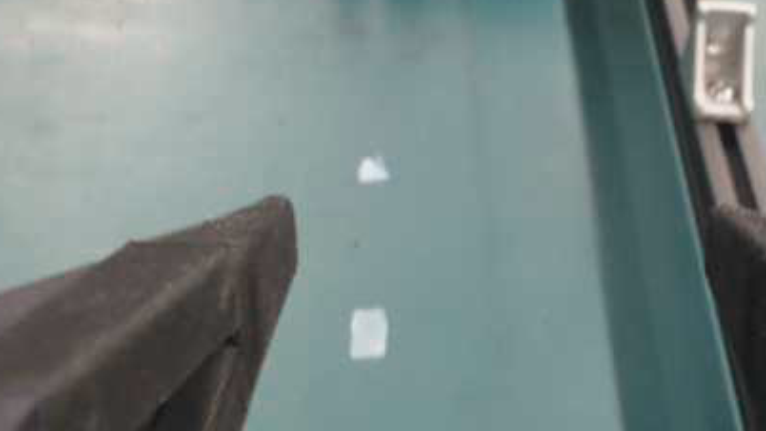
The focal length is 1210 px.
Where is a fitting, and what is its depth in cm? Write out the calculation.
Pixel: (725, 60)
Endpoints: (721, 122), (724, 0)
Span in pixels = √((724 − 721)² + (122 − 0)²) = 122 px
Actual span ≈ 3.9 cm
Distance = focal length × actual span ÷ span in pixels = 1210 × 3.9 ÷ 122 = 38.7 cm
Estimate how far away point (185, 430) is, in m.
0.134
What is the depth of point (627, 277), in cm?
38.0
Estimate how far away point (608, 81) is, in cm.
45.9
